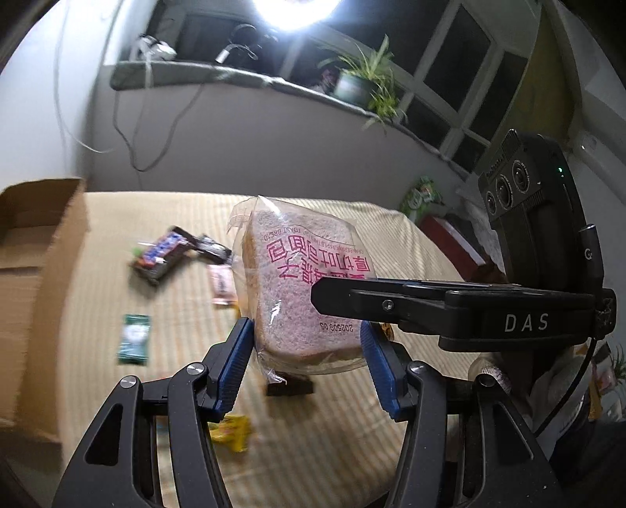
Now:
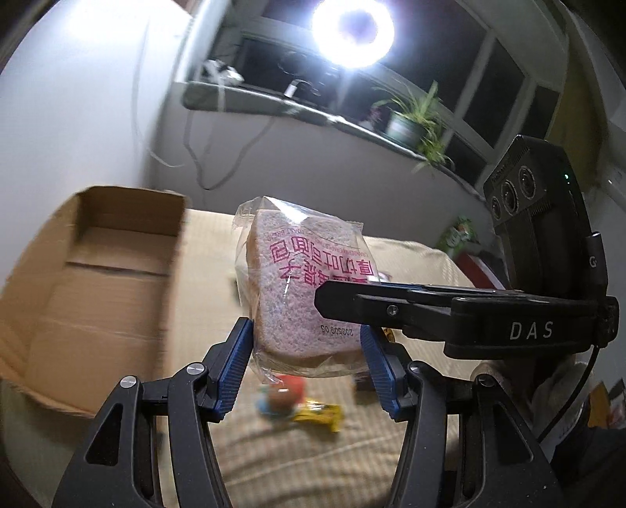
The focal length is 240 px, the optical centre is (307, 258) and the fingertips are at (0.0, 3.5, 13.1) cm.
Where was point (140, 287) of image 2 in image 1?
[40, 284]
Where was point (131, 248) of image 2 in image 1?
[38, 244]
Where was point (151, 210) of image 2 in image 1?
[55, 200]
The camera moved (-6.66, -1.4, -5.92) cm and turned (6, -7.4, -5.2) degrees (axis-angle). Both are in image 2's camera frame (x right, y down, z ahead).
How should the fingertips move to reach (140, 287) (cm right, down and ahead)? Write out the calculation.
Same point in image 1: (40, 284)
Lens distortion: too large to triangulate
Depth ~ 20.4 cm
Right of the camera ~ -17.5 cm
Down from the camera ~ 3.1 cm
From the fingertips = (right, down, depth) - fingertips = (-17.5, 3.1, 20.4) - (0.0, 3.5, 13.1) = (-17.5, -0.4, 7.3) cm
Is that point where the fingertips would close? no
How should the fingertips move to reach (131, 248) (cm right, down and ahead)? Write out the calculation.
Same point in image 1: (38, 244)
Lens distortion: too large to triangulate
Depth ~ 23.4 cm
Right of the camera ~ -21.5 cm
Down from the camera ~ -1.2 cm
From the fingertips = (right, down, depth) - fingertips = (-21.5, -1.2, 23.4) - (0.0, 3.5, 13.1) = (-21.5, -4.7, 10.3) cm
Is that point where the fingertips would close? no
